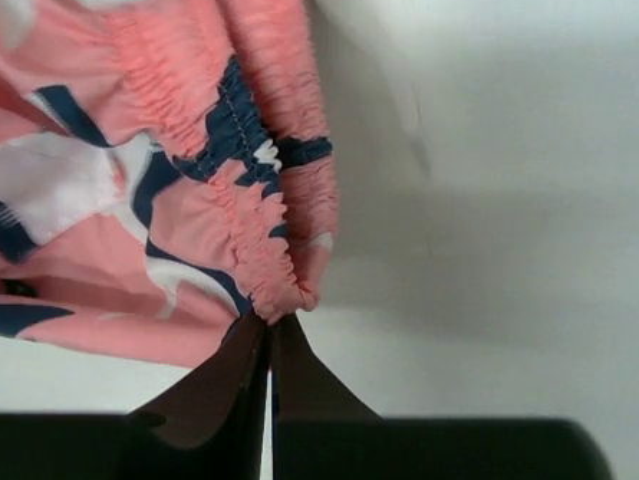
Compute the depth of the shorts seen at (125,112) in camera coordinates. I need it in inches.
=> 5.8
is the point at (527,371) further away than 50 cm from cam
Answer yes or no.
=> No
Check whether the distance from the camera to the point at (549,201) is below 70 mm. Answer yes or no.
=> No
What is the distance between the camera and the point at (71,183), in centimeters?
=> 16.5
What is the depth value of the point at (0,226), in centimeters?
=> 17.1
